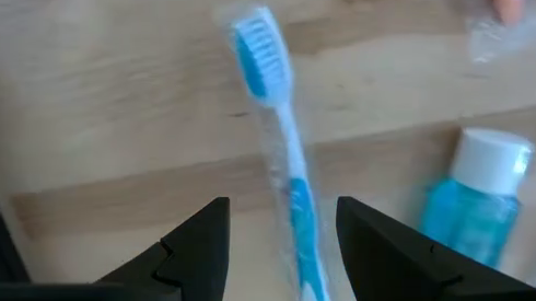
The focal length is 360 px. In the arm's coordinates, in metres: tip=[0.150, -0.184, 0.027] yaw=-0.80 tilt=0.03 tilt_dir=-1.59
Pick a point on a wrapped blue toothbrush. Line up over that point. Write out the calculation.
Wrapped blue toothbrush: pixel (281, 170)
Spot straight below the gripper: (272, 158)
Offset right in the picture ~ 0.004 m
Offset up in the picture ~ -0.006 m
Picture right, in the arm's axes = (cos(yaw), sin(yaw)) = (cos(-0.80), sin(-0.80)) = (0.697, -0.717)
Picture up, in the arm's axes = (-sin(yaw), cos(yaw)) = (0.717, 0.697)
Move = offset right * picture right + offset up * picture up = 0.004 * (0.697, -0.717) + (-0.006) * (0.717, 0.697) = (-0.002, -0.007) m
Goal = tip + move = (0.150, -0.184) + (-0.002, -0.007) = (0.148, -0.191) m
Distance to move = sqrt((-0.002)**2 + (-0.007)**2) = 0.007 m
Lined up to begin with (within 0.02 m)? 0.007 < 0.02, so yes
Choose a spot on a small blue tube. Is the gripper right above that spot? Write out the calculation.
Small blue tube: pixel (470, 193)
Spot straight below the gripper: (272, 158)
Offset right in the picture ~ 0.076 m
Offset up in the picture ~ -0.010 m
Picture right, in the arm's axes = (cos(yaw), sin(yaw)) = (cos(-0.80), sin(-0.80)) = (0.697, -0.717)
Picture up, in the arm's axes = (-sin(yaw), cos(yaw)) = (0.717, 0.697)
Move = offset right * picture right + offset up * picture up = 0.076 * (0.697, -0.717) + (-0.010) * (0.717, 0.697) = (0.046, -0.061) m
Goal = tip + move = (0.150, -0.184) + (0.046, -0.061) = (0.196, -0.245) m
Distance to move = sqrt(0.046**2 + (-0.061)**2) = 0.076 m
Lined up (within 0.02 m)? 0.076 >= 0.02, so no
